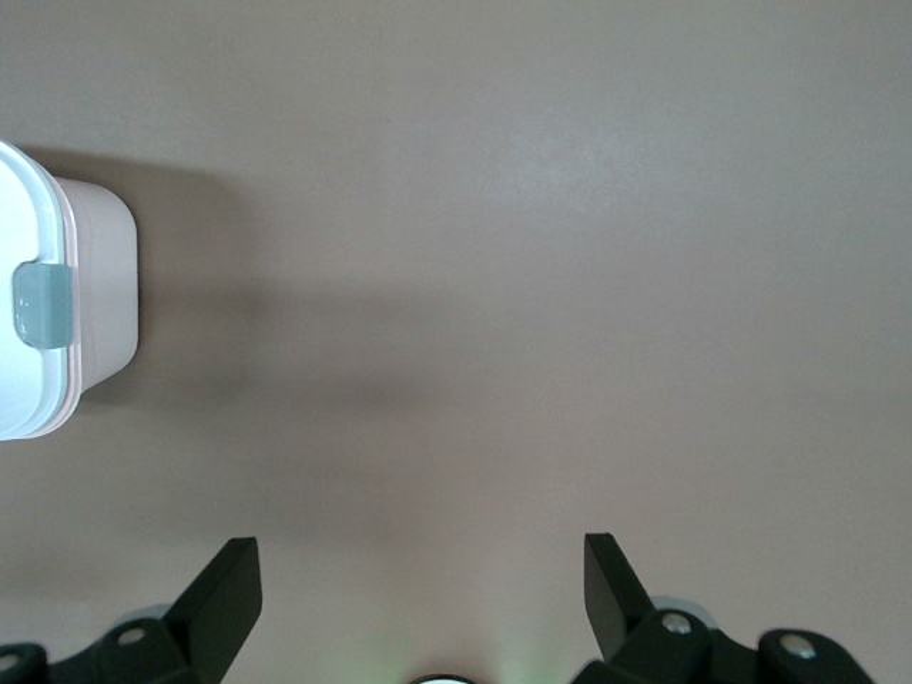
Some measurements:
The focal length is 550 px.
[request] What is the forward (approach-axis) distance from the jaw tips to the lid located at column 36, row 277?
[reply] 26.4 cm
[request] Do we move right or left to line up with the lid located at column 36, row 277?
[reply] left
